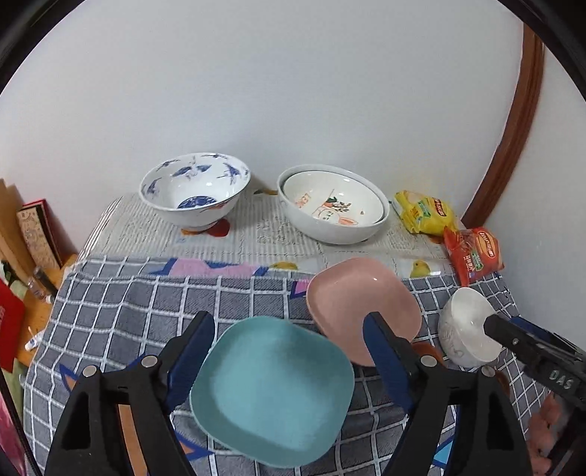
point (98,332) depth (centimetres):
18.6
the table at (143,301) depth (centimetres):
23.7
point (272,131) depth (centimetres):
40.2
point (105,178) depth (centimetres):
38.1
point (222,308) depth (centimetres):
26.1
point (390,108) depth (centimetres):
38.9
